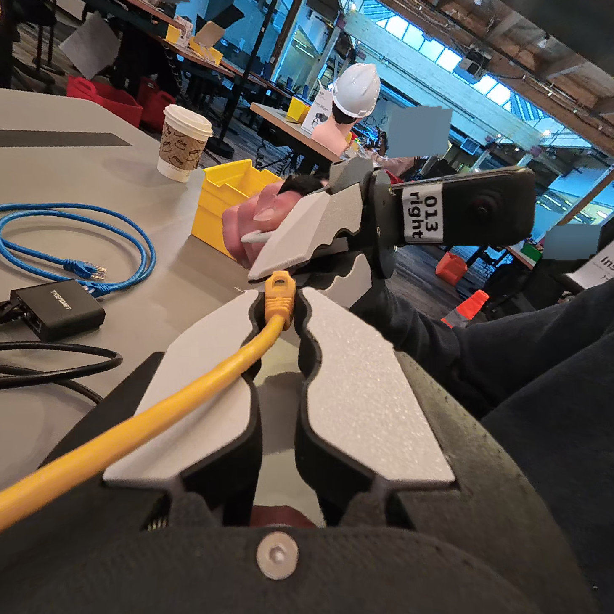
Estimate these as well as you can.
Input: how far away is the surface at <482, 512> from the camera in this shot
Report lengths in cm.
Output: 5.9cm
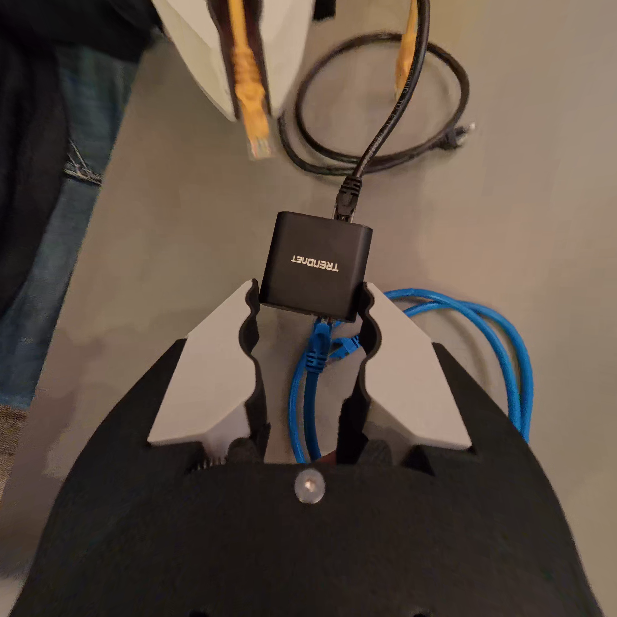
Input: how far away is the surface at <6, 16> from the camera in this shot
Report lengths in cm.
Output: 22.4cm
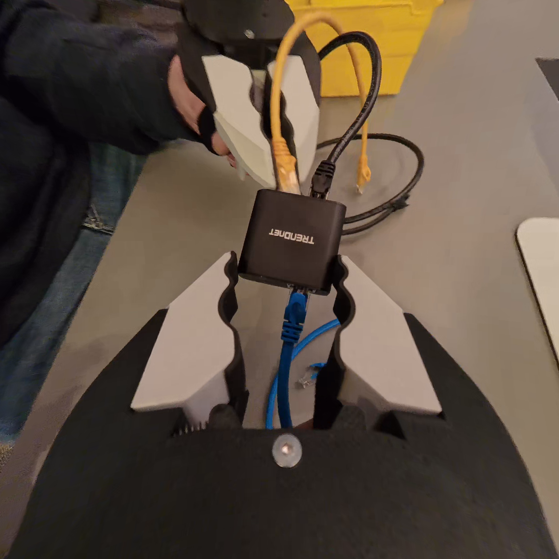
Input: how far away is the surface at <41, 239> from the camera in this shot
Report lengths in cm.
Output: 27.7cm
